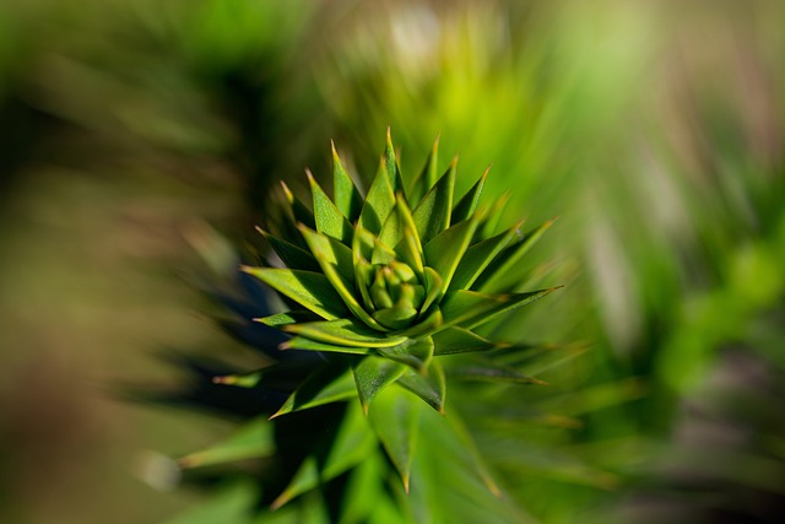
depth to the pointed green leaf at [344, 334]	0.308 m.
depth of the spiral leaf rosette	0.312 m.
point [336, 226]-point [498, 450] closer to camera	Point [336, 226].
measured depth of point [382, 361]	0.319 m.
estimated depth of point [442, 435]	0.356 m.
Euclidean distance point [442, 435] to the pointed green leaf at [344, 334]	0.063 m.
